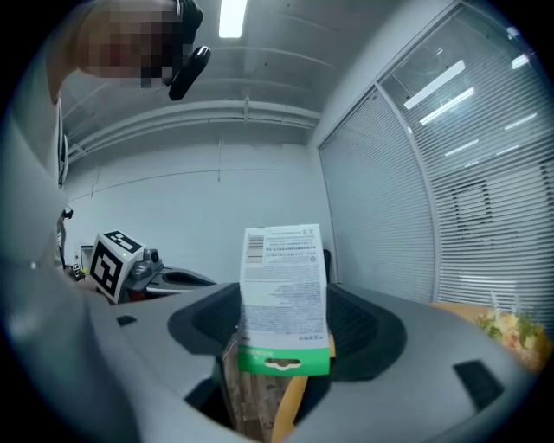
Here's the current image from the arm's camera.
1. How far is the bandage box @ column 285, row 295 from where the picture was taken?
9 cm
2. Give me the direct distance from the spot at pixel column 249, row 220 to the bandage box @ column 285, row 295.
149 cm
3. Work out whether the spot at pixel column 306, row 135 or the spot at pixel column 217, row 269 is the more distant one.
the spot at pixel column 306, row 135
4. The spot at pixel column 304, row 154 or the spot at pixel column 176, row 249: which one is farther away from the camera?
the spot at pixel column 304, row 154
